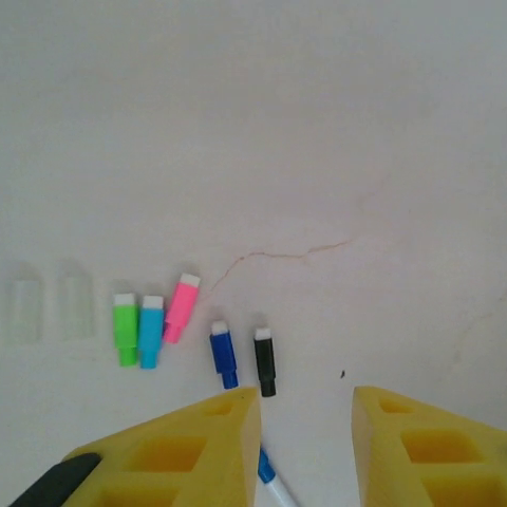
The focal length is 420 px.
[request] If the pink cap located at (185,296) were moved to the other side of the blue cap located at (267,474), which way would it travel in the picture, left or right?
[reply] right
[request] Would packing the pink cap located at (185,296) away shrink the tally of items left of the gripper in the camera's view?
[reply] yes
